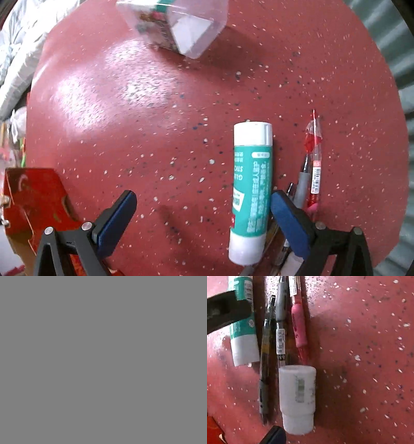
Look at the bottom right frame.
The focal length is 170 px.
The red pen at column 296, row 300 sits 17 cm from the camera.
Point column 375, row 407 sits 16 cm from the camera.
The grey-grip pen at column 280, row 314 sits 18 cm from the camera.
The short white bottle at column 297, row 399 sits 15 cm from the camera.
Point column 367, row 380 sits 16 cm from the camera.
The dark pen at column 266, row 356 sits 19 cm from the camera.
